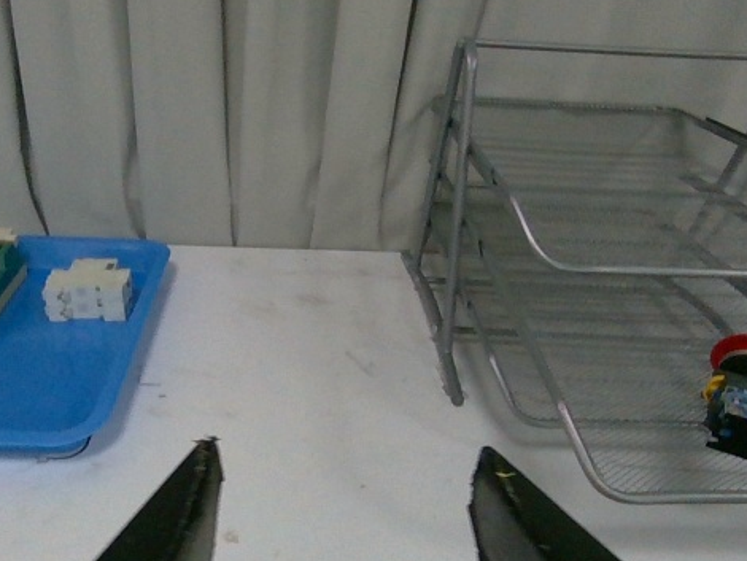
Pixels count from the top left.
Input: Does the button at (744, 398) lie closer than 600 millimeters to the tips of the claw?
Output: Yes
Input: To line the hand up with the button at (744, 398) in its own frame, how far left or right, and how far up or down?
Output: 253 millimeters to the right, then 150 millimeters down
